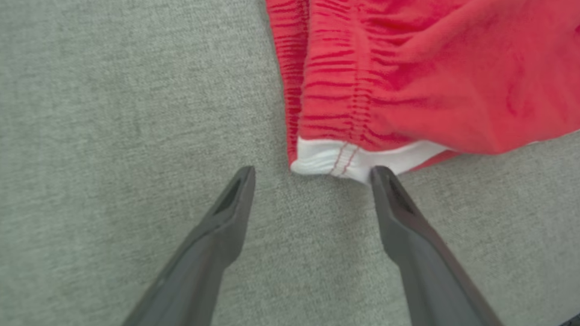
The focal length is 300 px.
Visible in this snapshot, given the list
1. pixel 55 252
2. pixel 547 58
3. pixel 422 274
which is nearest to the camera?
pixel 422 274

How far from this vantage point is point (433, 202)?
0.114 metres

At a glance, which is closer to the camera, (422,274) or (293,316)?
(422,274)

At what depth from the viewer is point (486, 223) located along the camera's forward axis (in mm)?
116

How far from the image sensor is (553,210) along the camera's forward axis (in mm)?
123

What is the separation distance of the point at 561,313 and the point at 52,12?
9.52 inches

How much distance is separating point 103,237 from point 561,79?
7.59 inches

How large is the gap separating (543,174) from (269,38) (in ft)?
0.448

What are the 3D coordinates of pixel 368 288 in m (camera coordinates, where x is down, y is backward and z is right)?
(0.045, -0.106, 0.028)

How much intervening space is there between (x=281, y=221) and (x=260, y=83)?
0.052m

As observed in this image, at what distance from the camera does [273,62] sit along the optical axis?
0.113m

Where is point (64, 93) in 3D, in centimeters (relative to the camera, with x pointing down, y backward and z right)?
(-2.4, -10.2, -7.8)

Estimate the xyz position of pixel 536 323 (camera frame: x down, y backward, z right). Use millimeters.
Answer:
(68, -115, 103)

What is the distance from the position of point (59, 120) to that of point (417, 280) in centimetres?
12.0

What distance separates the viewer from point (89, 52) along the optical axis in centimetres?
10.6

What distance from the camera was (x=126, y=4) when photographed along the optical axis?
112mm

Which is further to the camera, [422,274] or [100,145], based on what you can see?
[100,145]

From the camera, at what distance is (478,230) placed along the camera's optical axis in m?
0.115

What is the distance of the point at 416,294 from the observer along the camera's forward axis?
67 millimetres

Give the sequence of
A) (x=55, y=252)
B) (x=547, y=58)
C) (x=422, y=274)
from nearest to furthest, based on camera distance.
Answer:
(x=422, y=274) < (x=55, y=252) < (x=547, y=58)

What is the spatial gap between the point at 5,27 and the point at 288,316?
147 millimetres

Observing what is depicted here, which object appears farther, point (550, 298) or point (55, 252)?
point (550, 298)

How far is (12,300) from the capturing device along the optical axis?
9.1cm
